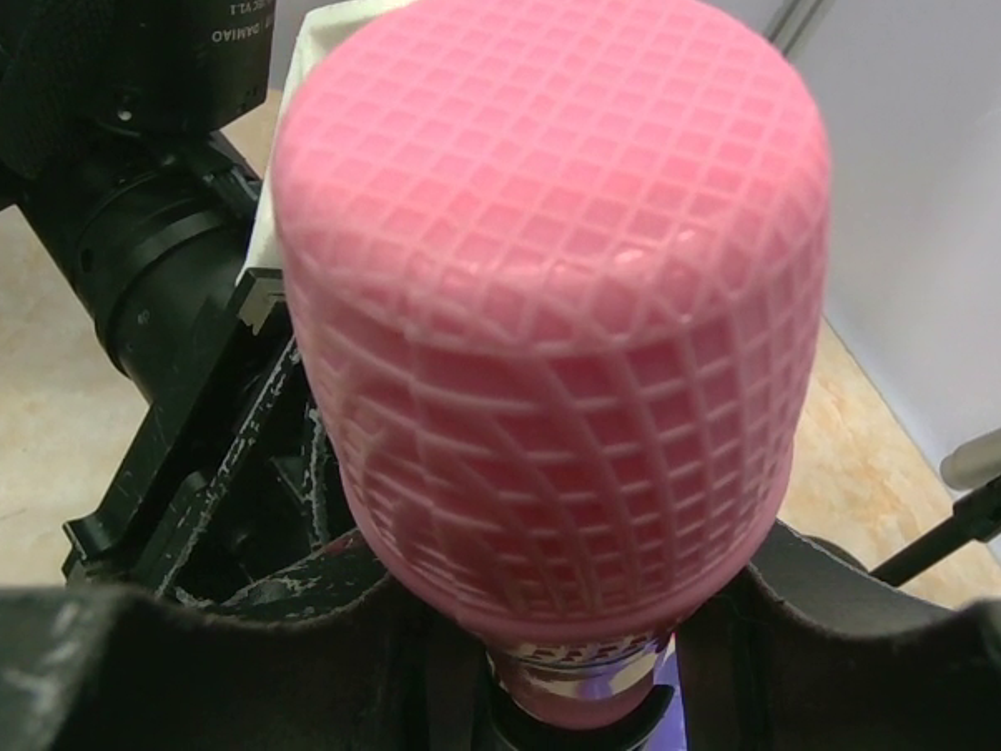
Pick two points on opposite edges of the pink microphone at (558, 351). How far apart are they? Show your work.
True size: about 4.2 cm
Edges: (301, 351), (813, 351)
Size in pixels = 813 - 301 = 512 px
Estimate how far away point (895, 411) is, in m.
0.691
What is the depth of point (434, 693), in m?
0.087
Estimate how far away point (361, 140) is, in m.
0.054
